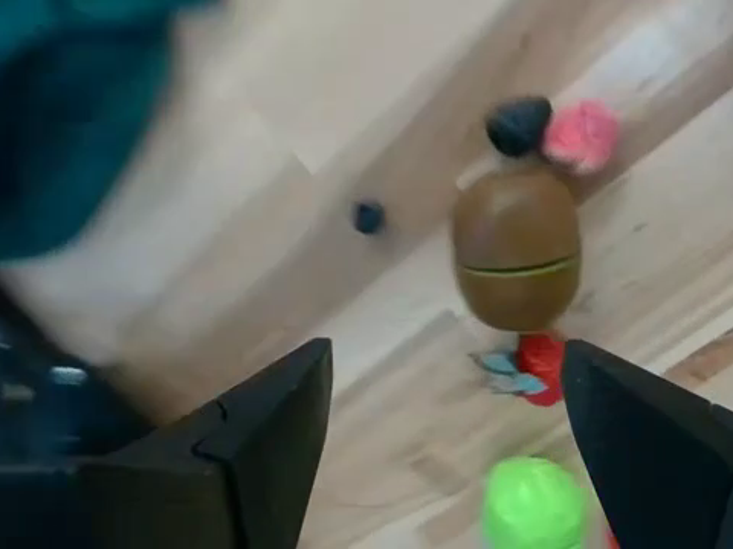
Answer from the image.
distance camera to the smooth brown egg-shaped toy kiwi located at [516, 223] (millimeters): 184
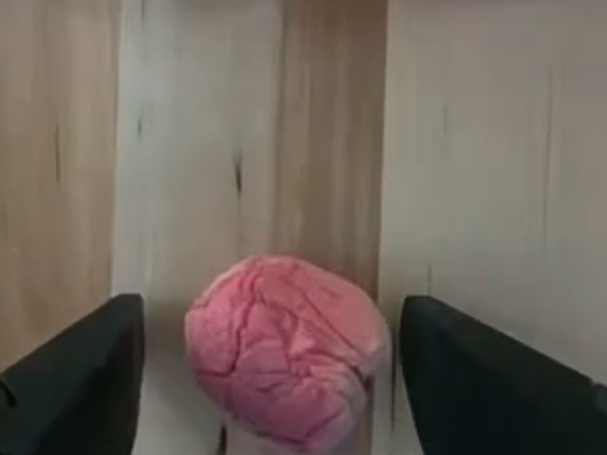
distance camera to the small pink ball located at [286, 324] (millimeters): 93
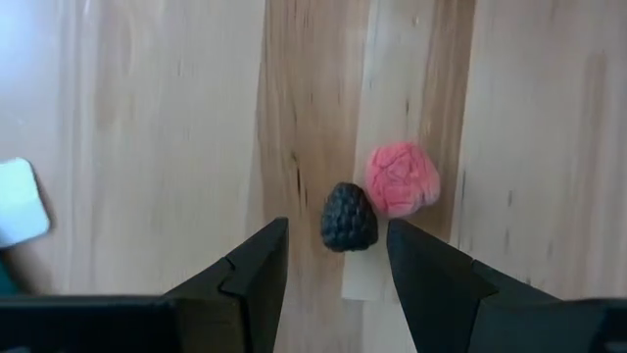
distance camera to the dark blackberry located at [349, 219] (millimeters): 120
